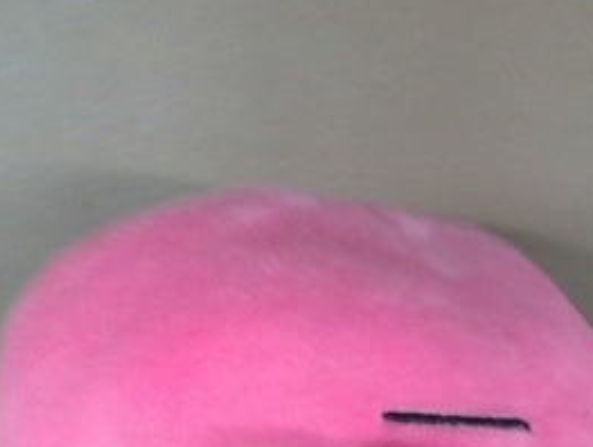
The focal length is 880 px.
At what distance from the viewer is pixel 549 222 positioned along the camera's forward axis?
338 mm

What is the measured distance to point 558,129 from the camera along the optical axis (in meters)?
0.336

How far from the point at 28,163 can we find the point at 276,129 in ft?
0.313

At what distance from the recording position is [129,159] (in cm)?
34.8

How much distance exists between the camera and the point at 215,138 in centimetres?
34.5

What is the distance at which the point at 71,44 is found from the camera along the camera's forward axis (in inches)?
13.66

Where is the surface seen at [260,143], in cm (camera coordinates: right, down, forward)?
(-1.3, -3.0, 34.4)

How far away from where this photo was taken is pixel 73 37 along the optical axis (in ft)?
1.138

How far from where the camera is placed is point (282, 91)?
0.342m

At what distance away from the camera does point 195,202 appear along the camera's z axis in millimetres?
347

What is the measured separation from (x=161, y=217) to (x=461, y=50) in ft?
0.428

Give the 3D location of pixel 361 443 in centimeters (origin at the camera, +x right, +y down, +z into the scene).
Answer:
(2.0, 6.6, 25.8)

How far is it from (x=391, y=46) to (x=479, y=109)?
1.60 inches

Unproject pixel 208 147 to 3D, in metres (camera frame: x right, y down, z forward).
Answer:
(-0.033, -0.028, 0.346)

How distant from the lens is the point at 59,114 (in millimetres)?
349
